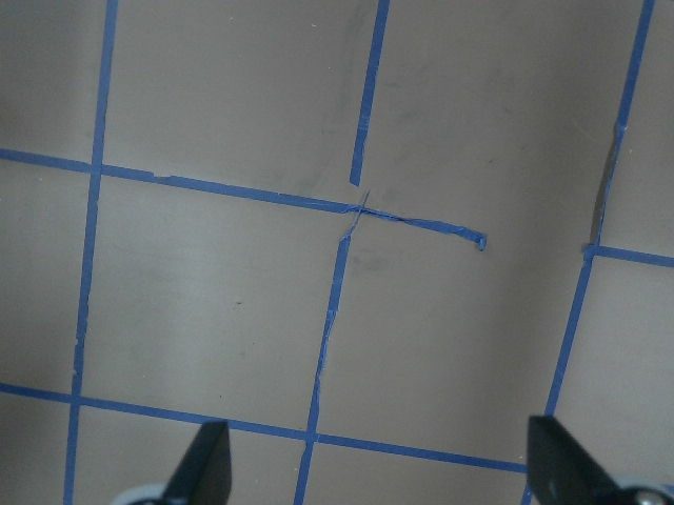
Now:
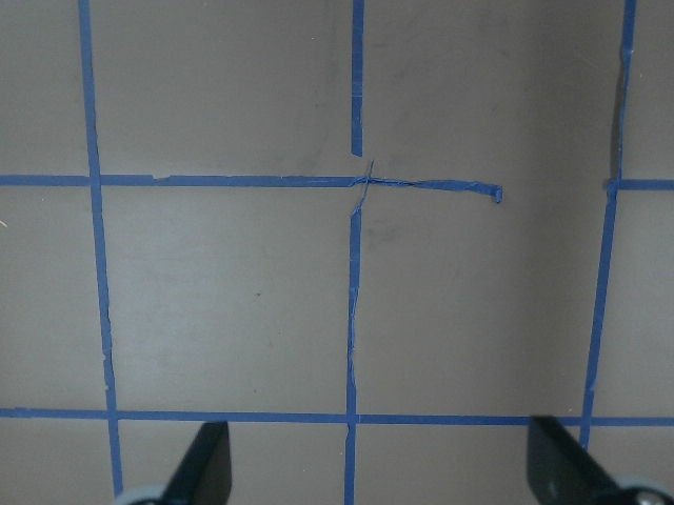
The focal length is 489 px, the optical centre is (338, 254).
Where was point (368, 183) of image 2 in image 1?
[360, 212]
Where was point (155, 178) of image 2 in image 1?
[155, 175]
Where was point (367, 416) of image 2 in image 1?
[326, 436]
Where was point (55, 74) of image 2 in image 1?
[73, 60]
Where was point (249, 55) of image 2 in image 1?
[265, 73]
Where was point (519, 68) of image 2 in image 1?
[519, 127]
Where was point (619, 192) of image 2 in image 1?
[595, 257]
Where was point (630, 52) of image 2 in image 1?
[623, 128]
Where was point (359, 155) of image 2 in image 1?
[356, 184]
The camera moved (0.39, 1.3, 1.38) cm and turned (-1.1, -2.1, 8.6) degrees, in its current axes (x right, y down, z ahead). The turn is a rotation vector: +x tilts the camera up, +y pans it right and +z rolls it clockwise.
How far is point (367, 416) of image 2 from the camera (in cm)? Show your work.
Same point in image 1: (326, 436)
Lens distortion: small
Without the rotation = (326, 436) rotated by (1.1, 2.1, -8.6) degrees = (370, 424)
Disparity in y = 424 − 416 = 8 px, too small to triangulate
Depth ≈ 49.5 cm
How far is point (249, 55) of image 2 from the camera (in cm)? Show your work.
Same point in image 1: (265, 73)
Lens distortion: small
Without the rotation = (265, 73) rotated by (1.1, 2.1, -8.6) degrees = (256, 75)
Disparity in y = 75 − 55 = 20 px
Pixels from centre = 75 − 254 = -179 px
Depth = (focal length × move down − pixels from centre × move ahead) / disparity = (489 × 1.3 − (-179) × 1.38) / 20 = (635.7 − (-247.02)) / 20 = 882.72 / 20 = 44.1 cm
